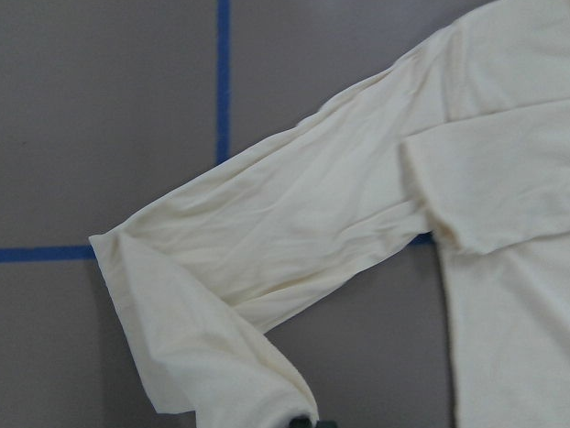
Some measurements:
Does the surface at (37, 301) fall at a range of less than 700 millimetres from the camera?
Answer:
Yes.
Looking at this photo, what's the depth of the surface at (388, 300)? Roughly is fine. Say it as you would aloud.
Answer:
Three hundred fifty-five millimetres.
Give an estimate of the distance between the surface at (366, 83) and the surface at (196, 13). Roughly is fine. Say it as you would aloud.
Answer:
One hundred fifty-eight millimetres.
What depth does the camera see the surface at (196, 13) at? Roughly is fine. Say it as you would aloud.
Answer:
Three hundred sixty-seven millimetres.
In the actual world, the surface at (152, 136) is how far from the surface at (503, 240)? Roughly is fine. Say it as you would aloud.
Answer:
Three hundred two millimetres.
Please tell me the depth of the surface at (152, 136) as seen from the camera. Roughly is fine. Say it as you would aloud.
Answer:
Three hundred forty-nine millimetres.
